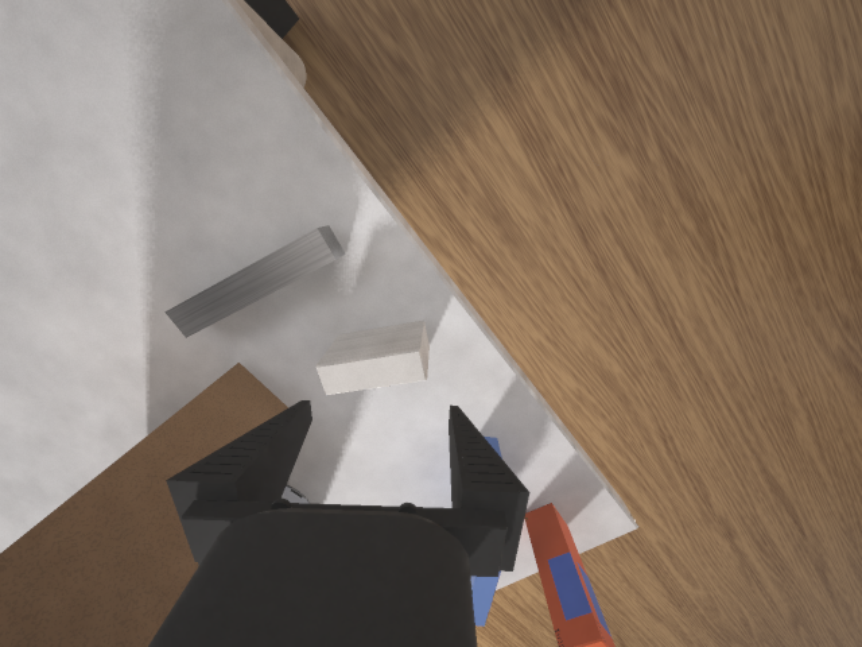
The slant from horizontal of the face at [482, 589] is 0 degrees.
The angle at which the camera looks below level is 69 degrees.
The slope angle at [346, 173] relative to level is 1 degree.
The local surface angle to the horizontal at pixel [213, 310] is 0 degrees.
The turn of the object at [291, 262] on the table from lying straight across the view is 26 degrees.
